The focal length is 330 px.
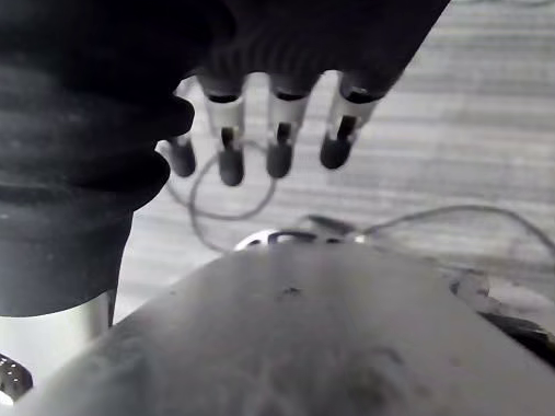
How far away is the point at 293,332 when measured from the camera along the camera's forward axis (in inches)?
5.45

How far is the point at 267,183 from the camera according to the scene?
23.79 inches

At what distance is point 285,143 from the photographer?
17.4cm

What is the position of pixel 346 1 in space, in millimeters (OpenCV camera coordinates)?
(14, -42, 70)

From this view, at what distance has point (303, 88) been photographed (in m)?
0.114

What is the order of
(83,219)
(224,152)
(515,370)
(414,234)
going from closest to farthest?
1. (83,219)
2. (515,370)
3. (224,152)
4. (414,234)

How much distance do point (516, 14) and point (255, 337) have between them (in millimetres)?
718

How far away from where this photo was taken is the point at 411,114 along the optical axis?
59.0 centimetres

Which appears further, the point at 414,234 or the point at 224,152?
the point at 414,234

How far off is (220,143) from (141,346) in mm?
145

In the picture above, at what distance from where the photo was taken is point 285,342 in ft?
0.429

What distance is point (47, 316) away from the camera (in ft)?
0.274

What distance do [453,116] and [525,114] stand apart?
0.358 feet

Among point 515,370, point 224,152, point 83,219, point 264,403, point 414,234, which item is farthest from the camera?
point 414,234

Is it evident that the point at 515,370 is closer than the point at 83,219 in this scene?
No

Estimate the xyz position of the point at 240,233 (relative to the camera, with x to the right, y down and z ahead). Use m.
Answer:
(-0.068, 0.047, 0.598)

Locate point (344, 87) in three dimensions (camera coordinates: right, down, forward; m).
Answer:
(0.023, -0.042, 0.118)

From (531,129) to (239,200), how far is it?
19.64 inches

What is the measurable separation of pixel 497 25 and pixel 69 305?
29.18 inches

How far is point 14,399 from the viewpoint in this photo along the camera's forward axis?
139 millimetres

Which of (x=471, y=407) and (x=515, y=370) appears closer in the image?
(x=471, y=407)

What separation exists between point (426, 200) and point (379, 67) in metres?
0.519

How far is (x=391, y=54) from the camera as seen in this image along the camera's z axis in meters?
0.093
